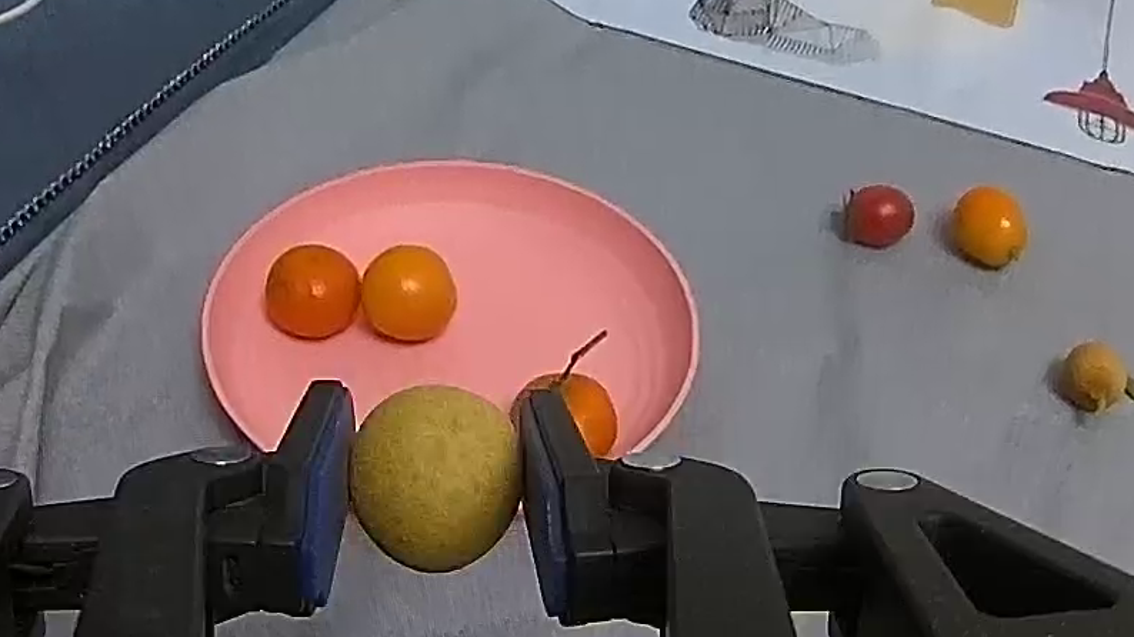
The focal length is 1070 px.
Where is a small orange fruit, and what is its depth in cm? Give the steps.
Pixel: (309, 284)
Opposite edges: (264, 292), (360, 292)
Size in the image = 360 − 264 = 96 px
True size ≈ 4.0 cm
Distance = focal length × true size ÷ size in the image = 1070 × 4.0 ÷ 96 = 44.6 cm
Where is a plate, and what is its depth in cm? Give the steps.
Pixel: (547, 264)
Opposite edges: (205, 301), (695, 311)
Size in the image = √((695 − 205)² + (311 − 301)²) = 490 px
True size ≈ 20.1 cm
Distance = focal length × true size ÷ size in the image = 1070 × 20.1 ÷ 490 = 43.9 cm
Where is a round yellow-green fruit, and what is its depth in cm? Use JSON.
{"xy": [436, 452], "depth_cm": 12.2}
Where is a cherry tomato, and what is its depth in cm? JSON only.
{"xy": [880, 213], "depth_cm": 48.8}
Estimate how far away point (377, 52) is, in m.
0.616
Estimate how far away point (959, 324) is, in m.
0.447
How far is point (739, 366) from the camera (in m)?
0.436
